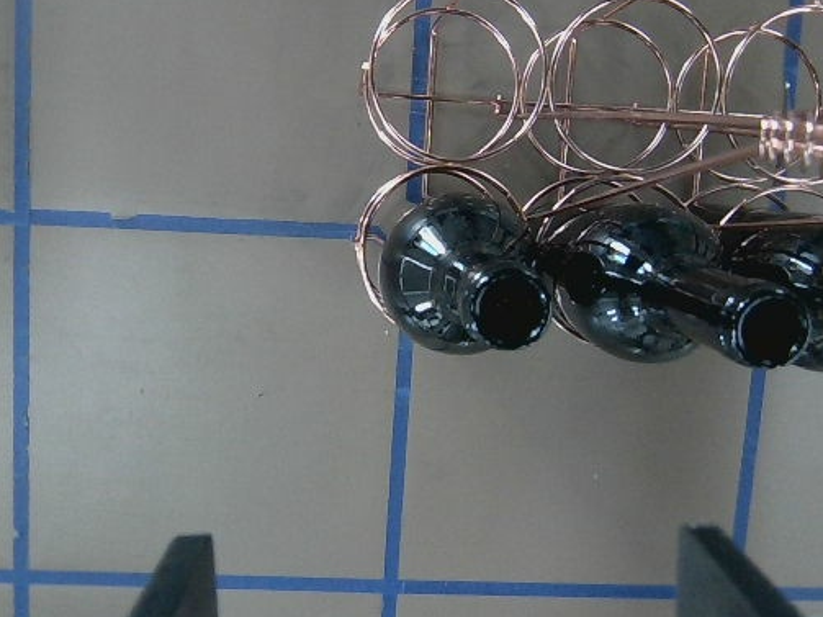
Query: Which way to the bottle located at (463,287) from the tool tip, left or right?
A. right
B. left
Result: A. right
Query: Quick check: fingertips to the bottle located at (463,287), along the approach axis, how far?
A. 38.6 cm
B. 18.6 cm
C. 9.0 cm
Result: C. 9.0 cm
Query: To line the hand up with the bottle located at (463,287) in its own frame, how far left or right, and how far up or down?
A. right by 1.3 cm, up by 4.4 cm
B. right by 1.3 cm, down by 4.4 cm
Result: A. right by 1.3 cm, up by 4.4 cm
